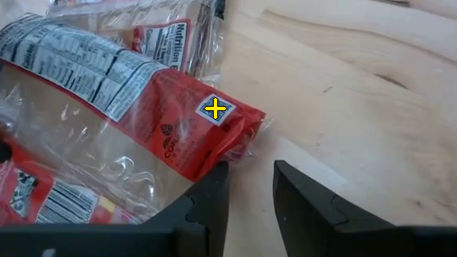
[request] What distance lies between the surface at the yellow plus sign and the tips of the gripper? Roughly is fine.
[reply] 0.03 meters
